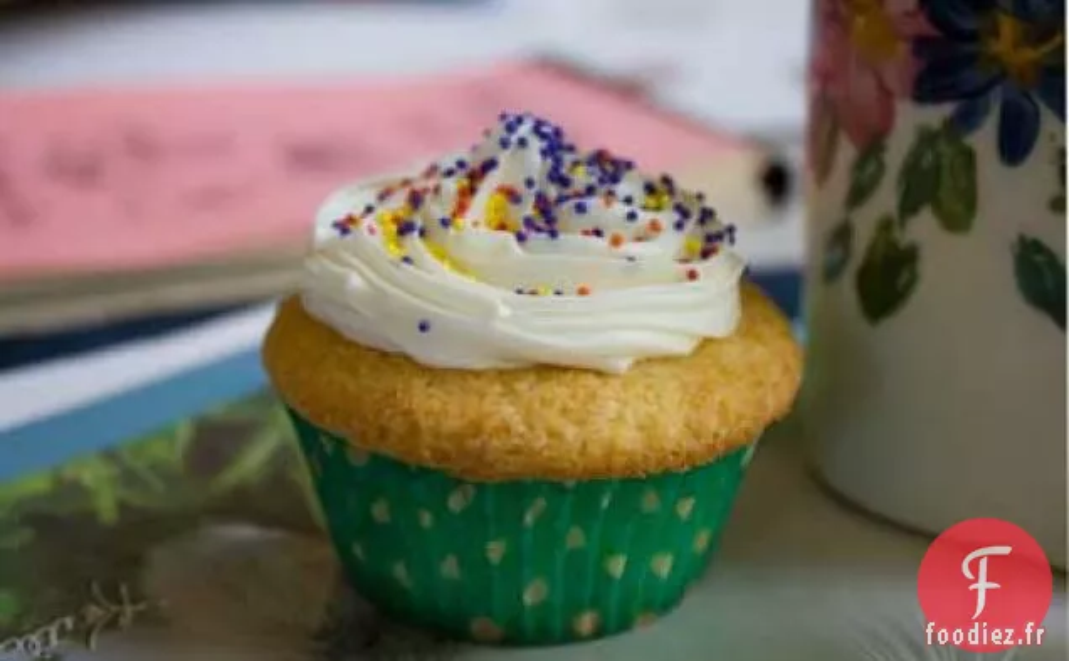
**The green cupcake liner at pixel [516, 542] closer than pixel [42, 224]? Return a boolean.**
True

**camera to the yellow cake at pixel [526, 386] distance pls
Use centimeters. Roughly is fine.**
30cm.

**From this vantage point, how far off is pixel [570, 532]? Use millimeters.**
310mm.

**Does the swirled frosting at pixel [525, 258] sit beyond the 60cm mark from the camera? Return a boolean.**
False

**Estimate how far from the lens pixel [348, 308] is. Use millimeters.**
313mm.

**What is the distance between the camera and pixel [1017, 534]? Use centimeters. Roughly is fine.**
33cm.

